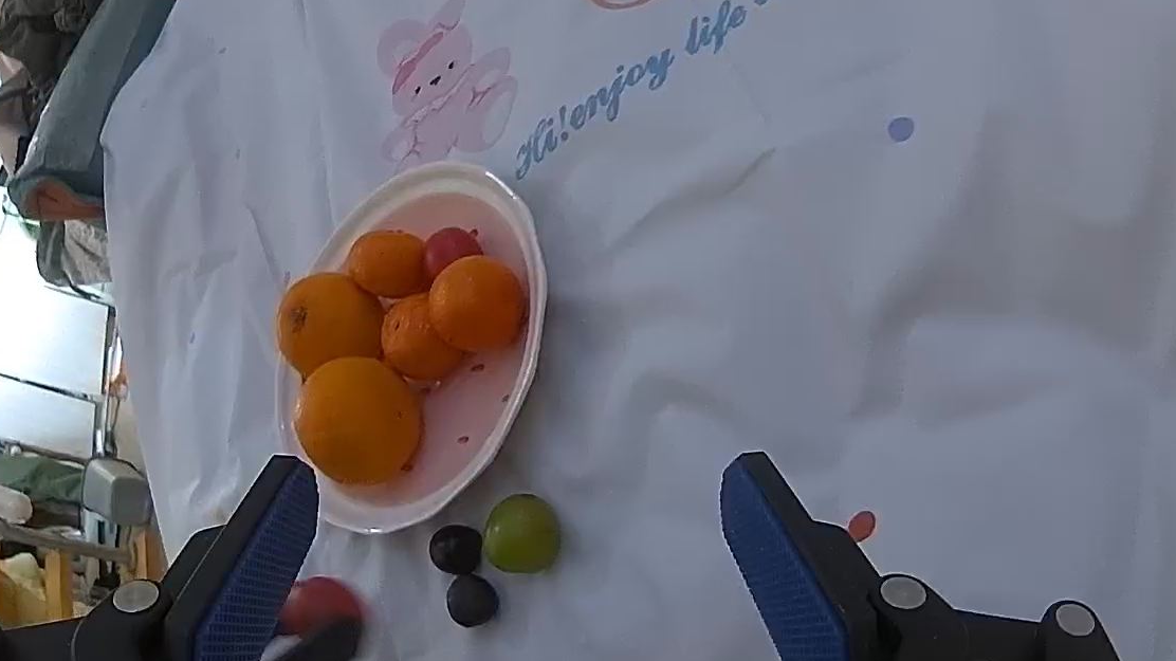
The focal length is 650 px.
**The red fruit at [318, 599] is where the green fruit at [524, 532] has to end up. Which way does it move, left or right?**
left

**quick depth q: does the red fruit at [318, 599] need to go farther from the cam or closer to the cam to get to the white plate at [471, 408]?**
farther

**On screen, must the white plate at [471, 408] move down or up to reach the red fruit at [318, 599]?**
down

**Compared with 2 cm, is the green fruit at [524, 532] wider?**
yes

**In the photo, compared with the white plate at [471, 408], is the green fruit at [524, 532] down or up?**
down

